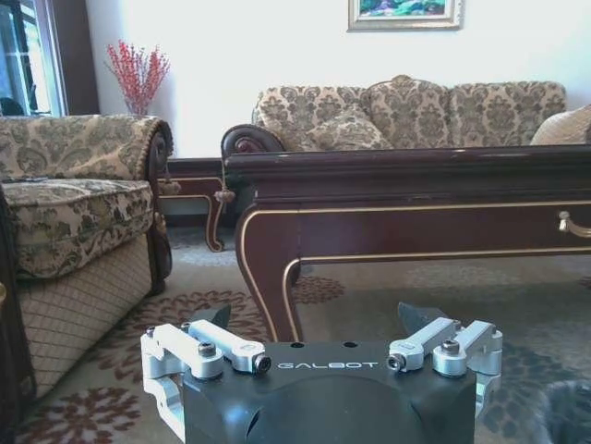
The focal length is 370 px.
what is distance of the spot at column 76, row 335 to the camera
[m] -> The distance from the camera to the spot at column 76, row 335 is 0.832 metres.
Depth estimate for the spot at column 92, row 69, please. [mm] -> Seen from the camera, the spot at column 92, row 69 lies at a depth of 2494 millimetres.
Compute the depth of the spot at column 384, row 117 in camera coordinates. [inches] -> The camera sees the spot at column 384, row 117 at a depth of 92.5 inches.
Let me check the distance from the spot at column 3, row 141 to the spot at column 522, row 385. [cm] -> The vector from the spot at column 3, row 141 to the spot at column 522, row 385 has a length of 166.3 centimetres.
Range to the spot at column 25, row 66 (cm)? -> From where the picture was taken, the spot at column 25, row 66 is about 222.6 centimetres away.
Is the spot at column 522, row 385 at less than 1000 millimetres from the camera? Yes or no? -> yes
